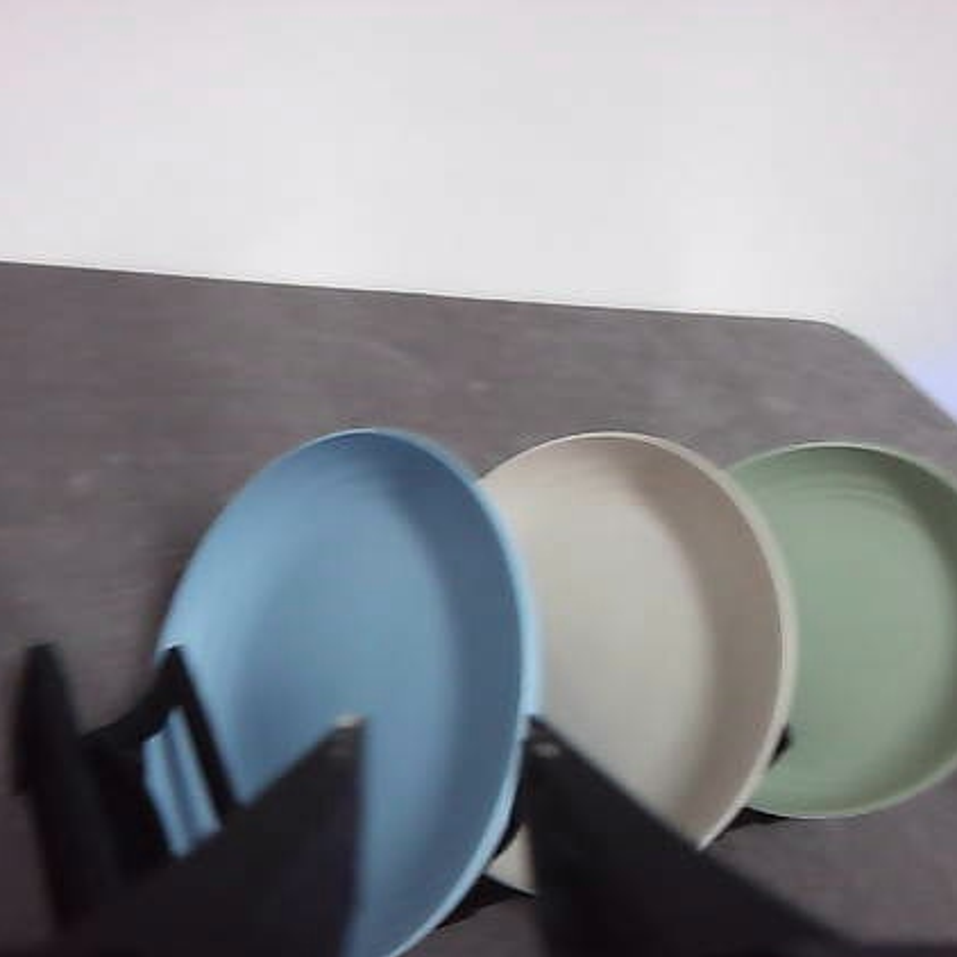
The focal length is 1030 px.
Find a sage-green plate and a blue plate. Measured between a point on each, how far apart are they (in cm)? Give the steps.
Sage-green plate: pixel (903, 570), depth ≈ 53.9 cm
Blue plate: pixel (359, 586), depth ≈ 41.7 cm
Difference in the image plane ≈ 27.4 cm
Depth difference = 53.9 - 41.7 = 12.2 cm
Straight-line distance = √(difference in the image plane² + depth difference²) = √(27.4² + 12.2²) = 30.0 cm
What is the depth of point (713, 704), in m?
0.418
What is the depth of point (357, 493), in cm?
41.5
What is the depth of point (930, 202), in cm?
108.8
